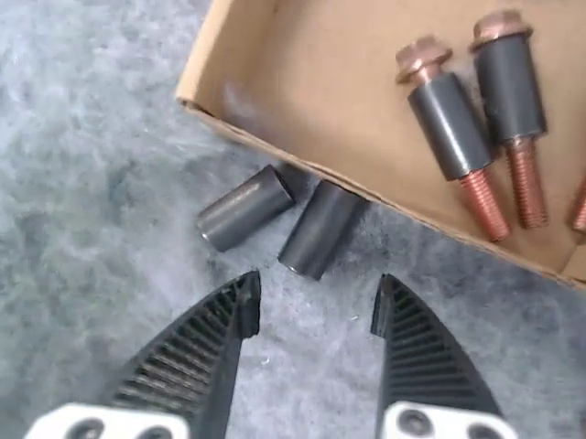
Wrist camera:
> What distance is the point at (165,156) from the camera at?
17.1 cm.
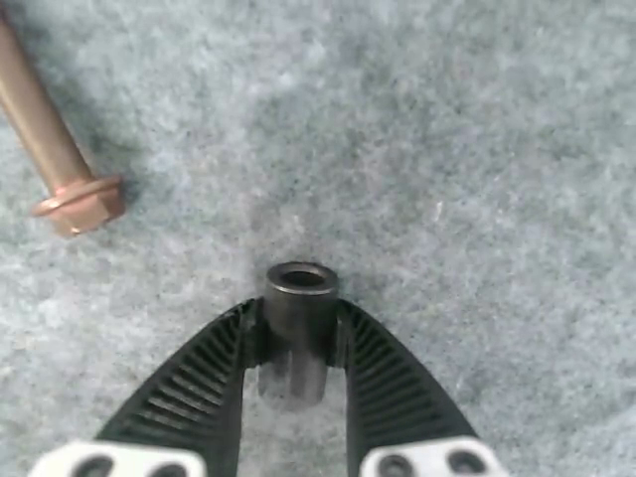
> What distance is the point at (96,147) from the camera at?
10.6 cm.
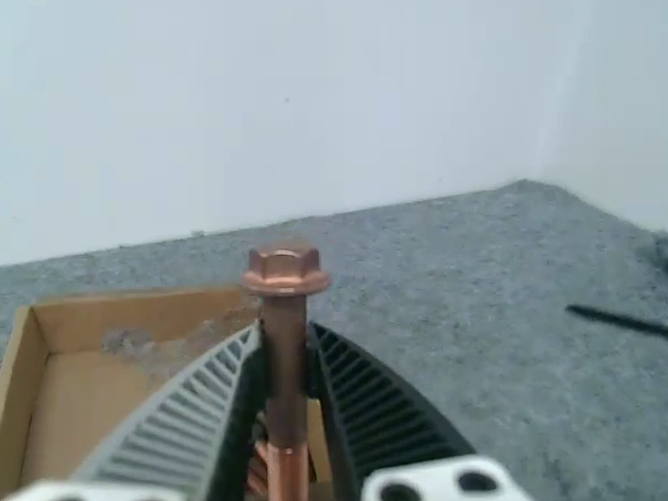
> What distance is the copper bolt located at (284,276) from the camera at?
10.8 cm.
